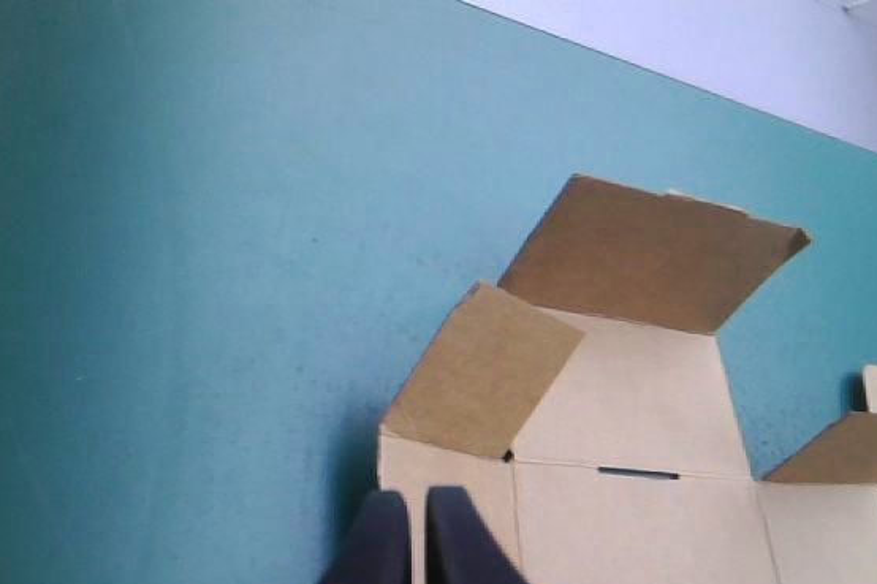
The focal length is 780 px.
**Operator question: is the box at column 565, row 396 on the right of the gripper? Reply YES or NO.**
YES.

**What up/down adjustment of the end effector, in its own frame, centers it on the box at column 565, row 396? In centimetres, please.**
Go 12.6 centimetres down.

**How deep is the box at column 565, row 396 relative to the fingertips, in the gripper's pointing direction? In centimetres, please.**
32.5 centimetres or so.

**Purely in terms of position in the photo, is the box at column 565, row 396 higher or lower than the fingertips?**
In the photo, the box at column 565, row 396 appears higher than the fingertips.

